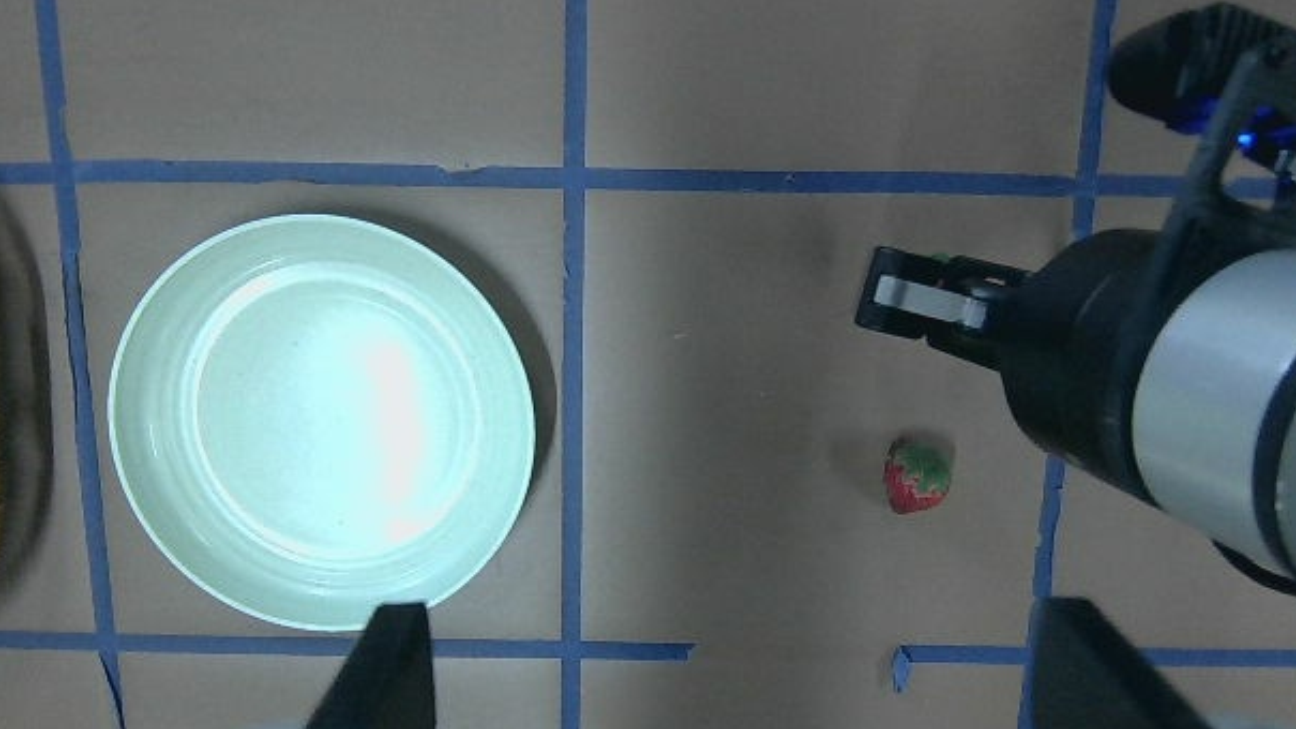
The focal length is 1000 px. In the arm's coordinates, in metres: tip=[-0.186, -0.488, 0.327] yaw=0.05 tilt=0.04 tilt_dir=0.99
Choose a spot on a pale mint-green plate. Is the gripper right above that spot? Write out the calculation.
Pale mint-green plate: pixel (324, 427)
Where the gripper would land: (682, 347)
Gap right in the picture ≈ -0.174 m
Gap up in the picture ≈ -0.035 m
Picture right, in the arm's axes = (cos(yaw), sin(yaw)) = (cos(0.05), sin(0.05)) = (0.999, 0.050)
Picture up, in the arm's axes = (-sin(yaw), cos(yaw)) = (-0.050, 0.999)
Move = gap right × picture right + gap up × picture up = -0.174 × (0.999, 0.050) + (-0.035) × (-0.050, 0.999) = (-0.172, -0.044) m
Goal = tip + move = (-0.186, -0.488) + (-0.172, -0.044) = (-0.358, -0.532) m
Distance to move = √((-0.172)² + (-0.044)²) = 0.178 m
Lined up (within 0.02 m)? 0.178 ≥ 0.02, so no
